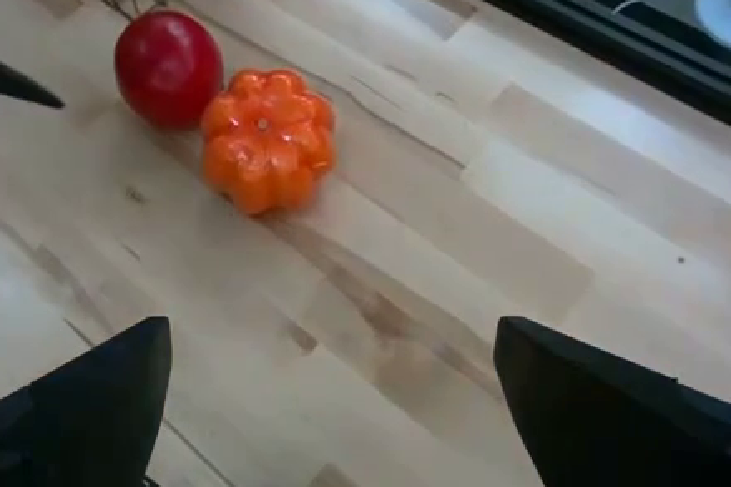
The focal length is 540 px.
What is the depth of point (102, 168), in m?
0.360
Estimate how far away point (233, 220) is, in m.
0.337
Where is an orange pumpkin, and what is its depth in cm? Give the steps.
Pixel: (268, 118)
Endpoints: (265, 71), (270, 209)
Size in pixels = √((270 - 265)² + (209 - 71)²) = 138 px
Actual size ≈ 7.6 cm
Distance from the camera = focal length · actual size / size in pixels = 540 · 7.6 / 138 = 29.7 cm
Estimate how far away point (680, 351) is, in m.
0.283
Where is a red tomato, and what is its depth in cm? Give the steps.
Pixel: (168, 55)
Endpoints: (138, 112), (196, 22)
Size in pixels = √((196 - 138)² + (112 - 22)²) = 107 px
Actual size ≈ 6.7 cm
Distance from the camera = focal length · actual size / size in pixels = 540 · 6.7 / 107 = 33.8 cm
